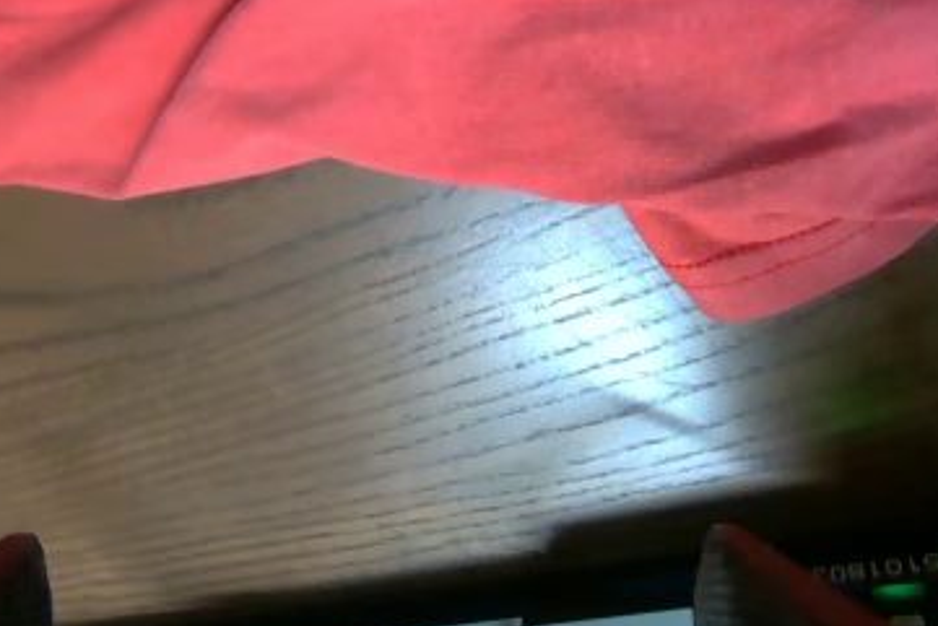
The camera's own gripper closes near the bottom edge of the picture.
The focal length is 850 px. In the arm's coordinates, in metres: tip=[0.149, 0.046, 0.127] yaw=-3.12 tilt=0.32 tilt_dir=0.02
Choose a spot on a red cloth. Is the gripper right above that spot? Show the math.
Red cloth: pixel (765, 32)
Where the gripper would land: (541, 206)
Offset right in the image ≈ 0.043 m
Offset up in the image ≈ 0.048 m
Image right, in the arm's axes = (cos(yaw), sin(yaw)) = (cos(-3.12), sin(-3.12)) = (-1.000, -0.022)
Image up, in the arm's axes = (-sin(yaw), cos(yaw)) = (0.022, -1.000)
Move = offset right × image right + offset up × image up = 0.043 × (-1.000, -0.022) + 0.048 × (0.022, -1.000) = (-0.042, -0.049) m
Target = tip + move = (0.149, 0.046) + (-0.042, -0.049) = (0.107, -0.003) m
Length of the move = √((-0.042)² + (-0.049)²) = 0.065 m
Lined up (within 0.02 m)? 0.065 ≥ 0.02, so no
